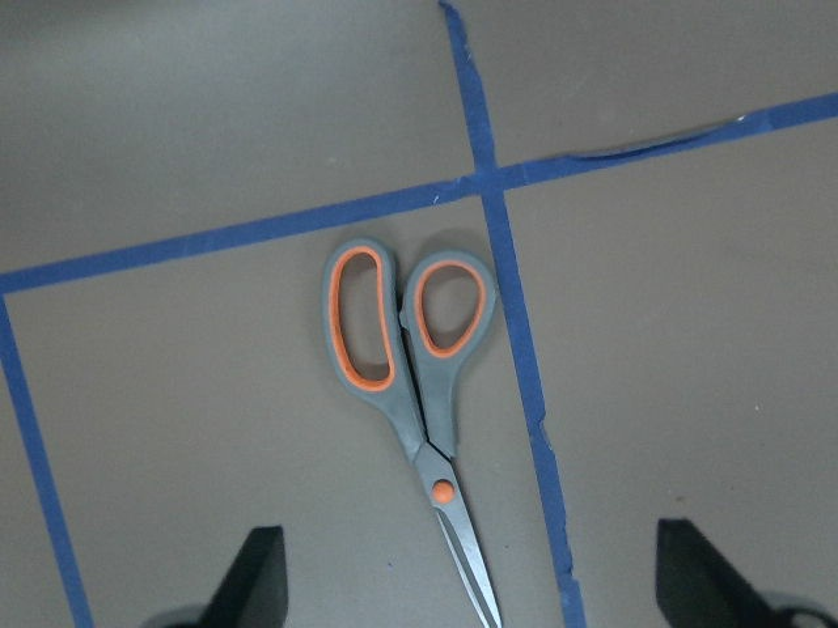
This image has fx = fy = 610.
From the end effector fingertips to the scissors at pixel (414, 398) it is 116 millimetres.
